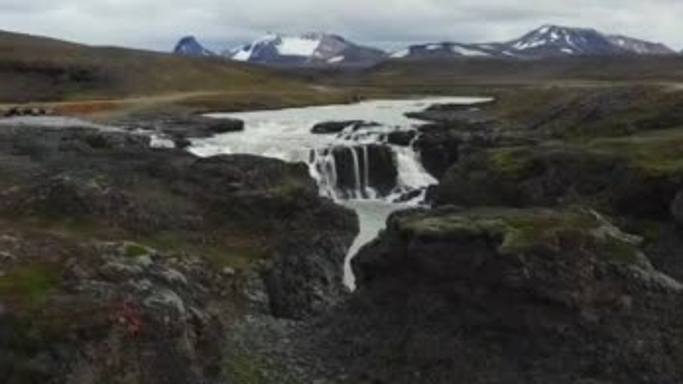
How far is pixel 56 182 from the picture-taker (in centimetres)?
3719

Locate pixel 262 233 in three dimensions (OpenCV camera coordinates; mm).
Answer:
(-3544, 1841, 35865)

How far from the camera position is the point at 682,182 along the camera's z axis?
45357mm

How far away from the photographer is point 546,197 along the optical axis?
54.1 metres

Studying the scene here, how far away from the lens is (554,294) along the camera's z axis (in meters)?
25.3

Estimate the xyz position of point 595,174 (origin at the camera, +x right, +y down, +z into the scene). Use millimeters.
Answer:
(16067, -1180, 52389)

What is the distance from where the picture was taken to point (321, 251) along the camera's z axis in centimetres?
3476

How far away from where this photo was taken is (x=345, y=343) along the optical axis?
26.9m

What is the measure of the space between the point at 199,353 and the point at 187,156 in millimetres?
33565

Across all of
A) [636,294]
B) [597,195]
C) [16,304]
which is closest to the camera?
[16,304]

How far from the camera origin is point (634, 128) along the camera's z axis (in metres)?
75.1

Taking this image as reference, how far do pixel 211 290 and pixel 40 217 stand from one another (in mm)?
10526

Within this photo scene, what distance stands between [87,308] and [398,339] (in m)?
10.0

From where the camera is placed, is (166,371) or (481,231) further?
(481,231)

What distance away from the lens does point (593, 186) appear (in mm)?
51623

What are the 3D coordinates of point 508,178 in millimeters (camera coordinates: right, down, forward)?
(12037, -1044, 59189)

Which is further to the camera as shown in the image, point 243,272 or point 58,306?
point 243,272

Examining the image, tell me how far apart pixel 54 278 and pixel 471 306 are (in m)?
13.0

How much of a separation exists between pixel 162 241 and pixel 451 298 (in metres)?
12.9

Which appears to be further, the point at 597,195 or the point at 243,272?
the point at 597,195

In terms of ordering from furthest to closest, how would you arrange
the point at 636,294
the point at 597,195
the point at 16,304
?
the point at 597,195, the point at 636,294, the point at 16,304

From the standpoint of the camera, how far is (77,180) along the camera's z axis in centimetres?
3778

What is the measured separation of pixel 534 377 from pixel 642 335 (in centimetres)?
351
